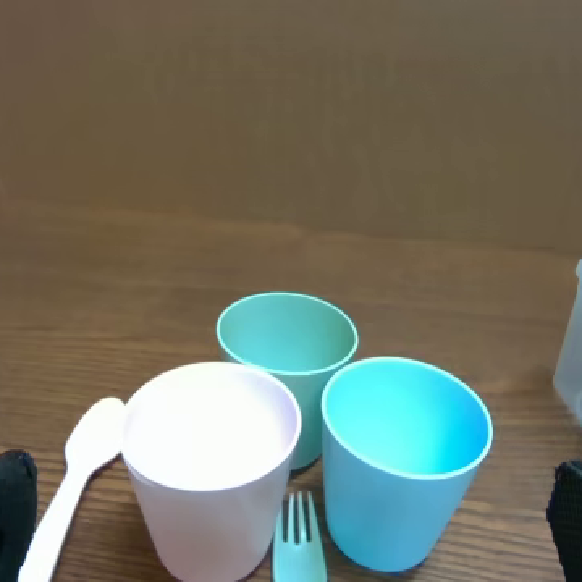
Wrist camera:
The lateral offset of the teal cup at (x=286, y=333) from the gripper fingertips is 0.6 centimeters left.
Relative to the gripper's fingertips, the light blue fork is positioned 0.2 centimeters right, 15.6 centimeters down and 10.2 centimeters forward.
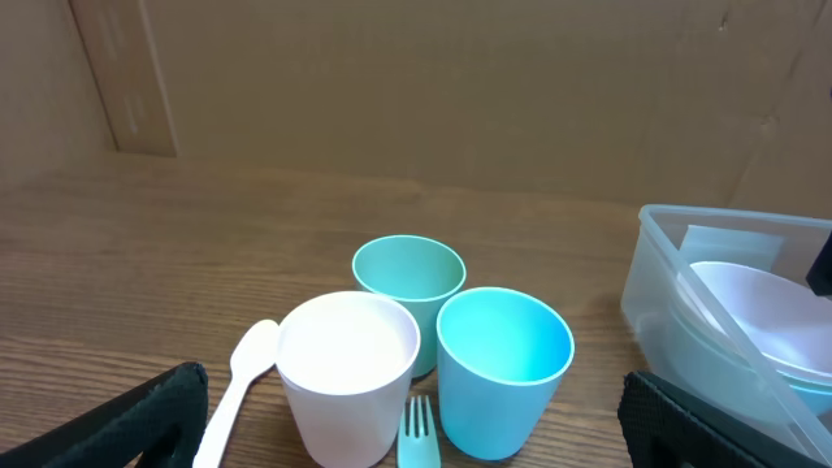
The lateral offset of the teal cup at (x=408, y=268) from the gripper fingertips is 0.6 centimeters left.
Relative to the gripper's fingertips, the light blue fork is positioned 0.1 centimeters right, 15.6 centimeters down and 10.1 centimeters forward.
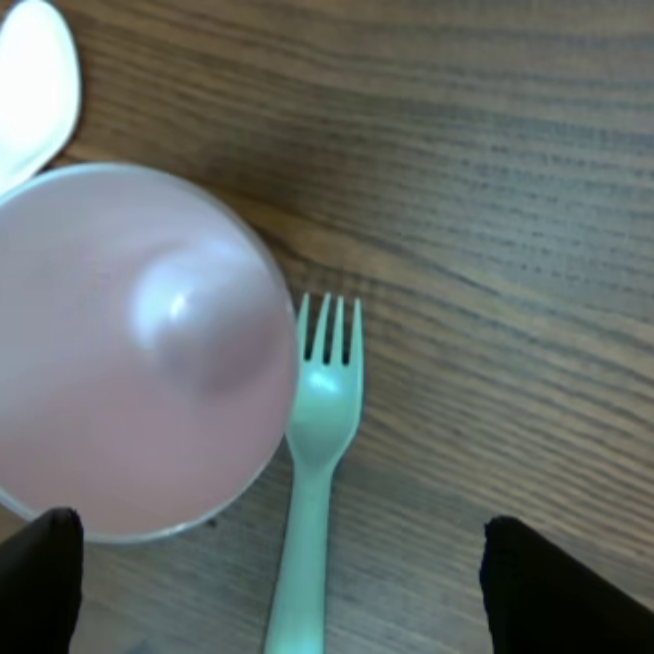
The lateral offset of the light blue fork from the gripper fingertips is 1.4 centimeters right.
